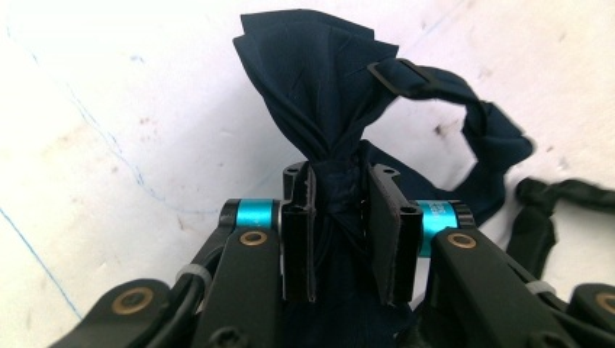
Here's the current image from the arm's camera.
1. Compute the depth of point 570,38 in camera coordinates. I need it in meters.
0.158m
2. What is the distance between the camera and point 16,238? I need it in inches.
5.3in
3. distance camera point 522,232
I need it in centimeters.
12.6cm
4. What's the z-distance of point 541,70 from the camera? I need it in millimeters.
154mm
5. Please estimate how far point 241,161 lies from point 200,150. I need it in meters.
0.020m
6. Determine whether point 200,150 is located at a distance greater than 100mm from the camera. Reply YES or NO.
YES
